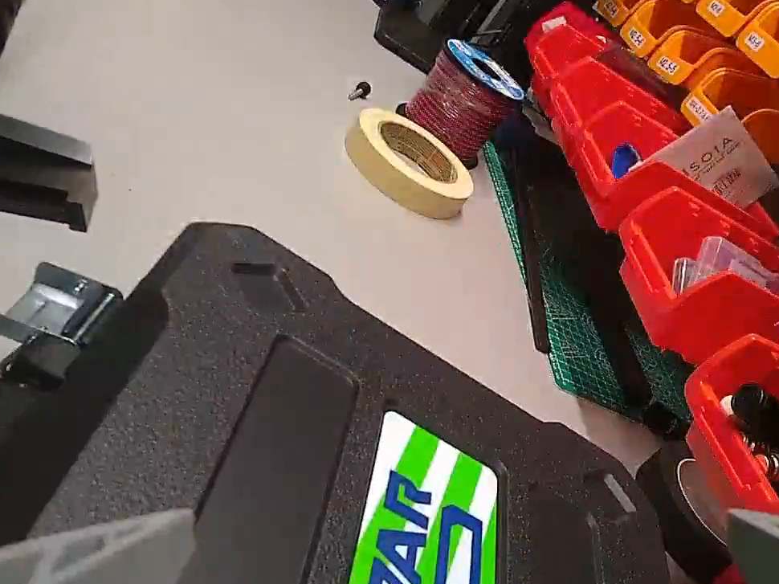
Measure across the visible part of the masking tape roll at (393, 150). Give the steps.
Physical span ≈ 11.2 cm
Edge pixels: (350, 127), (466, 200)
Span in the image = √((466 − 350)² + (200 − 127)²) = 137 px
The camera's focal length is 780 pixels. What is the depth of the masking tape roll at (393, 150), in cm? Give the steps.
Distance = focal length × physical span ÷ span in the image = 780 × 11.2 ÷ 137 = 63.8 cm
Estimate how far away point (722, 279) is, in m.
0.47
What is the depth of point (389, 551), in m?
0.21
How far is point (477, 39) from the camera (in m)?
1.03
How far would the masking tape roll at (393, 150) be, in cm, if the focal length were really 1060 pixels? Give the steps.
Distance = focal length × physical span ÷ span in the image = 1060 × 11.2 ÷ 137 = 86.7 cm
